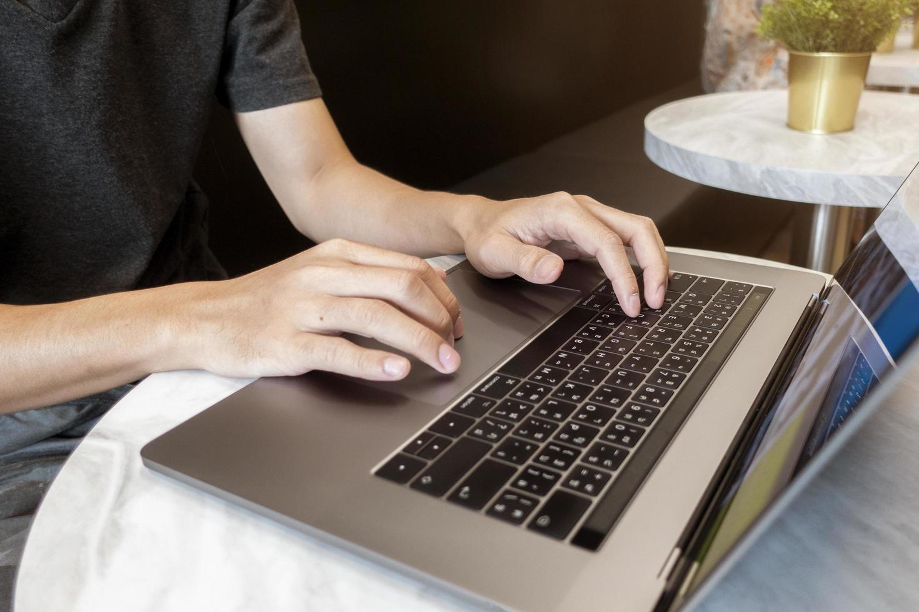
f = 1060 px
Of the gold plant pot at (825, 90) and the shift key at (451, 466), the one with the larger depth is the gold plant pot.
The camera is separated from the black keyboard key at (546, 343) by 67.7 cm.
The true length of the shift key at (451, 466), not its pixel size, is 4.2 cm.
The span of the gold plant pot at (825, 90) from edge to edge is 10.3 cm.
